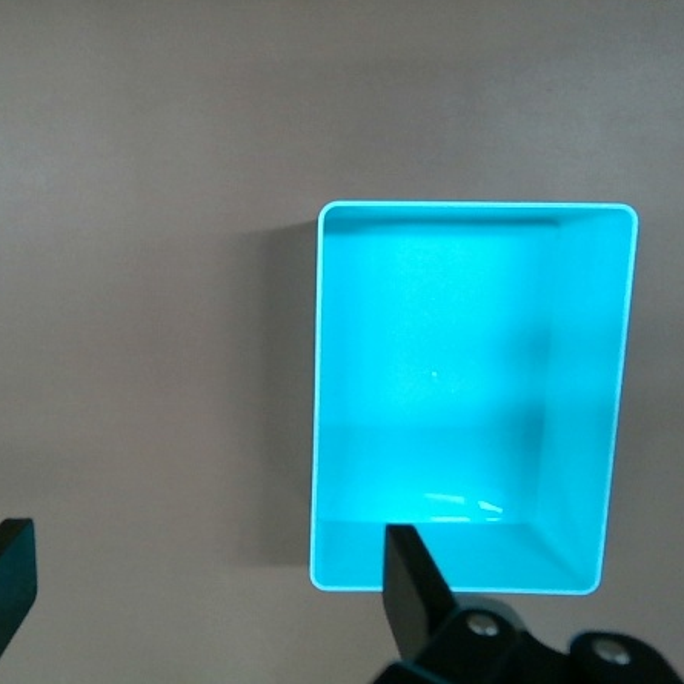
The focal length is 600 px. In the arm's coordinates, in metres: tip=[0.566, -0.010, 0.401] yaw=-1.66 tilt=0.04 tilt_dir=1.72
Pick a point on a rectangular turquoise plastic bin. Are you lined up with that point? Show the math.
Rectangular turquoise plastic bin: pixel (471, 318)
Spot straight below the gripper: (256, 327)
Offset right in the picture ≈ 0.201 m
Offset up in the picture ≈ 0.007 m
Picture right, in the arm's axes = (cos(yaw), sin(yaw)) = (cos(-1.66), sin(-1.66)) = (-0.089, -0.996)
Picture up, in the arm's axes = (-sin(yaw), cos(yaw)) = (0.996, -0.089)
Move = offset right × picture right + offset up × picture up = 0.201 × (-0.089, -0.996) + 0.007 × (0.996, -0.089) = (-0.011, -0.201) m
Target = tip + move = (0.566, -0.010) + (-0.011, -0.201) = (0.555, -0.211) m
Length of the move = √((-0.011)² + (-0.201)²) = 0.201 m
Lined up (within 0.02 m)? 0.201 ≥ 0.02, so no
